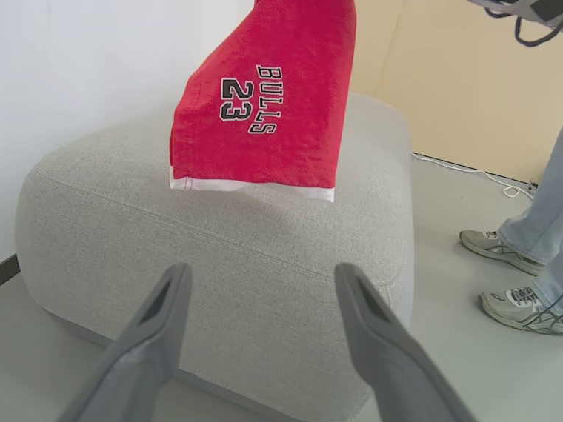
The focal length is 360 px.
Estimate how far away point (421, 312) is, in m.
0.885
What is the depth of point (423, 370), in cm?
6.4
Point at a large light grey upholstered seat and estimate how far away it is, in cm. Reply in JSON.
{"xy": [111, 226], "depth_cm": 44.5}
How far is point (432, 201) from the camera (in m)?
1.480
